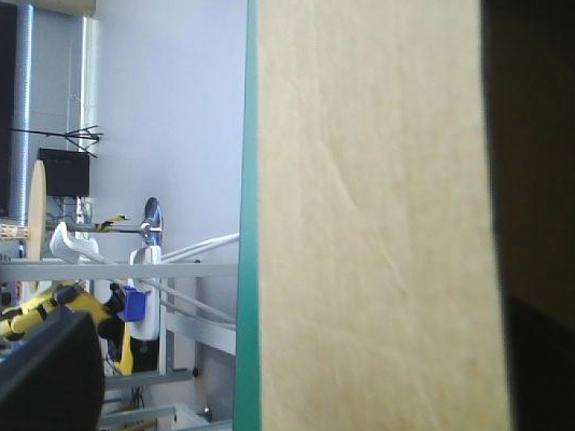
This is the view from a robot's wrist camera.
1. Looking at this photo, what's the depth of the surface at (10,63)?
It's 4.04 m away.
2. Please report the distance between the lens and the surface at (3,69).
4.02 m from the camera.
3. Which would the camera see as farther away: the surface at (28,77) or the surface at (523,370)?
The more distant is the surface at (28,77).
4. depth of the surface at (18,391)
I'd say 0.09 m.
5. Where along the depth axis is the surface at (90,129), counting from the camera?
Estimated at 4.27 m.
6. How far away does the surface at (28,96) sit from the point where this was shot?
I'd say 4.11 m.
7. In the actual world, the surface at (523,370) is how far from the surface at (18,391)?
Best guess: 0.09 m.
